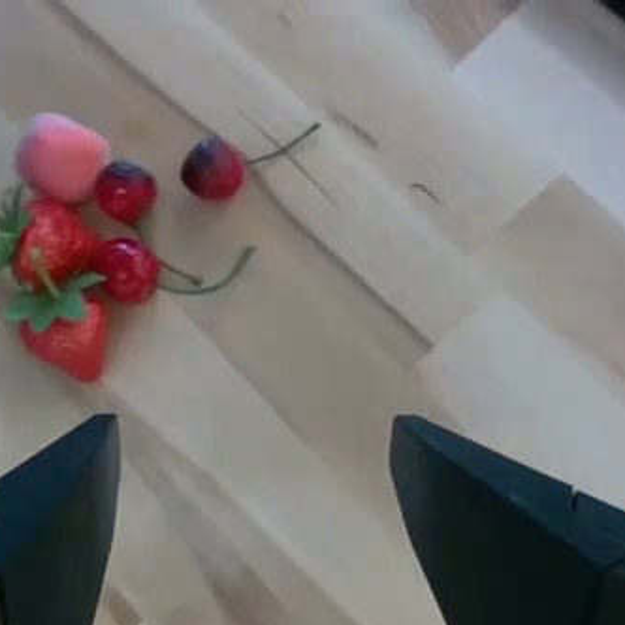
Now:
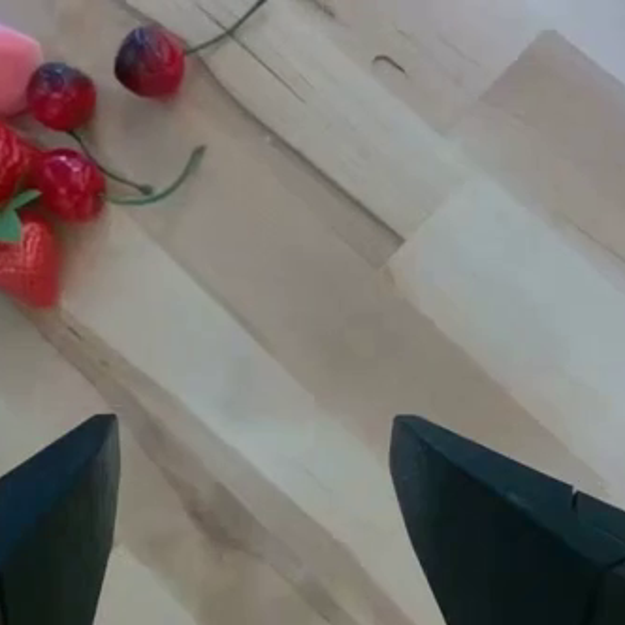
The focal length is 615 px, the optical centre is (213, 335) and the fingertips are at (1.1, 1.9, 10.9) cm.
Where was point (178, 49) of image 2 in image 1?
[239, 160]
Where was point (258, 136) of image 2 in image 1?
[303, 242]
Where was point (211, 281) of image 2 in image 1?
[252, 370]
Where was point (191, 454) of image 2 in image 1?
[219, 532]
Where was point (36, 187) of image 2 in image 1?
[98, 271]
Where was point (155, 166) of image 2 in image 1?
[207, 261]
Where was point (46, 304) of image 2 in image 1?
[90, 379]
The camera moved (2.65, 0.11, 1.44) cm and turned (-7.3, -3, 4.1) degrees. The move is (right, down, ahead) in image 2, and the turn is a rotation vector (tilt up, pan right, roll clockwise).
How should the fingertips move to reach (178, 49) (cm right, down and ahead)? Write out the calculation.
Match in image 1: (239, 160)
Lens distortion: small
With the camera's turn undone = (239, 160) rotated by (7.3, 3, -4.1) degrees = (257, 68)
Shift in x = 257 - 178 = 79 px
Pixels from centre = 257 - 213 = 44 px
Depth = (focal length * move right - pixels from centre * move ahead) / shift = (615 * 2.65 - 44 * 1.44) / 79 = (1629.75 - 63.36) / 79 = 1566.39 / 79 = 19.8 cm
Right of the camera = (x - centre x) * depth / focal length = (178 - 213) * 19.8 / 615 = -1.1 cm
Down from the camera = (y - centre y) * depth / focal length = (49 - 335) * 19.8 / 615 = -9.2 cm
From the fingertips = (right, down, depth) - fingertips = (-1.1, -9.2, 19.8) - (1.1, 1.9, 10.9) = (-2.2, -11.1, 8.9) cm
Between the fingers? no
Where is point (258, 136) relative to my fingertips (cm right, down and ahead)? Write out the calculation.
Match in image 1: (303, 242)
Lens distortion: small
With the camera's turn undone = (303, 242) rotated by (7.3, 3, -4.1) degrees = (329, 151)
Shift in x = 329 - 258 = 71 px
Pixels from centre = 329 - 213 = 116 px
Depth = (focal length * move right - pixels from centre * move ahead) / shift = (615 * 2.65 - 116 * 1.44) / 71 = (1629.75 - 167.04) / 71 = 1462.71 / 71 = 20.6 cm
Right of the camera = (x - centre x) * depth / focal length = (258 - 213) * 20.6 / 615 = 1.5 cm
Down from the camera = (y - centre y) * depth / focal length = (136 - 335) * 20.6 / 615 = -6.7 cm
From the fingertips = (right, down, depth) - fingertips = (1.5, -6.7, 20.6) - (1.1, 1.9, 10.9) = (0.4, -8.6, 9.7) cm
Between the fingers? no
